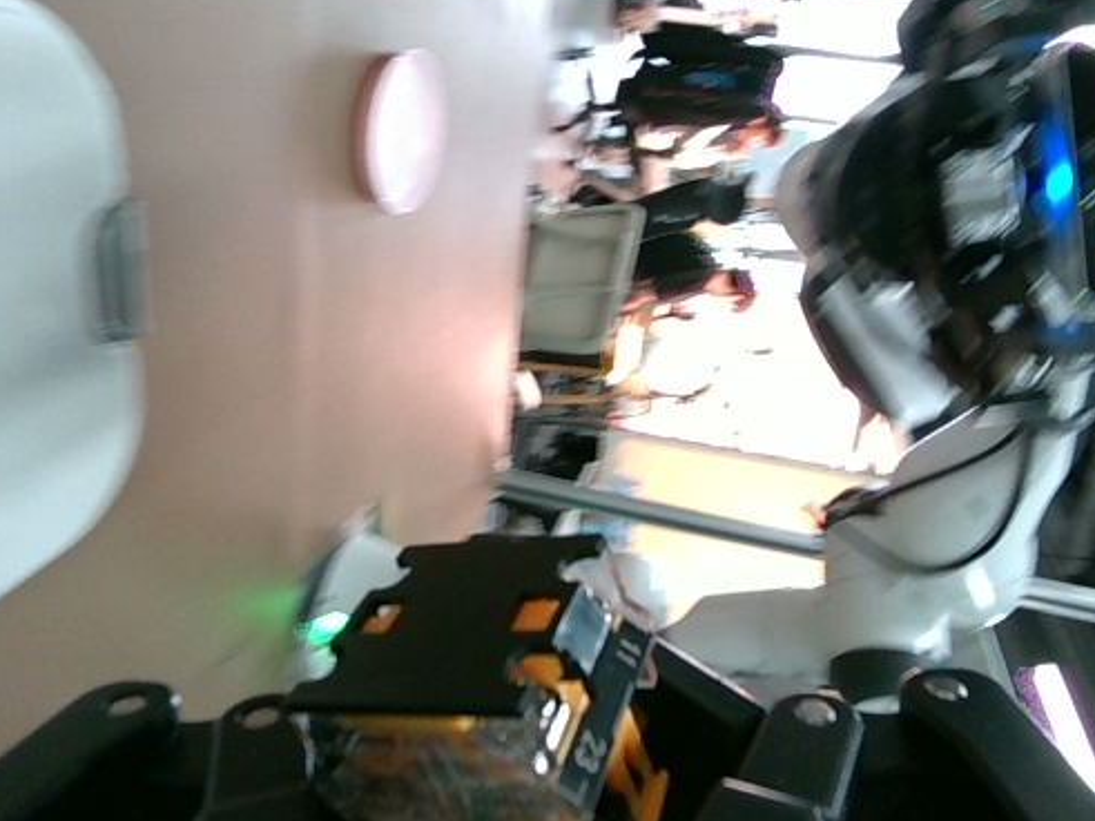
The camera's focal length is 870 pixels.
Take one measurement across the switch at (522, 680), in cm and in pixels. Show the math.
True span ≈ 3.9 cm
Endpoints: (311, 680), (636, 680)
Apparent span = 636 − 311 = 325 px
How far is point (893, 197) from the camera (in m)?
0.307
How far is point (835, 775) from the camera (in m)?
0.098
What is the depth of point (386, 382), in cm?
109.0
